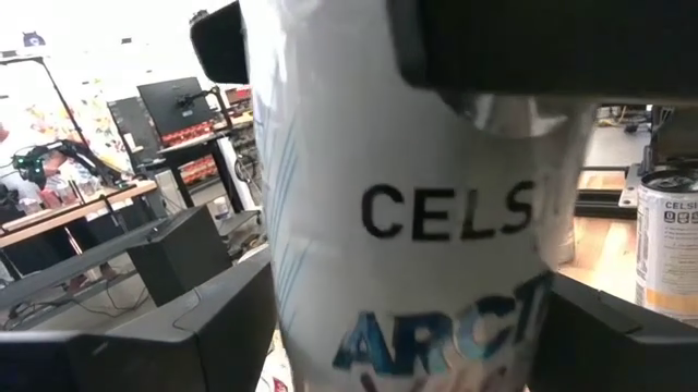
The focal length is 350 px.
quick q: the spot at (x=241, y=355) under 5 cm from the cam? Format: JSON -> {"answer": false}
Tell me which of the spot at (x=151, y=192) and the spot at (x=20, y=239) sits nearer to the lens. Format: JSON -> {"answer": "spot at (x=20, y=239)"}
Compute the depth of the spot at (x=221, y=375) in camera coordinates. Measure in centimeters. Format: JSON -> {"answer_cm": 6.7}
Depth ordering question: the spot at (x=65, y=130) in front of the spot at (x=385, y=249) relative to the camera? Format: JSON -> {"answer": false}
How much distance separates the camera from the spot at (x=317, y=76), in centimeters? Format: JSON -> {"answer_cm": 4.8}
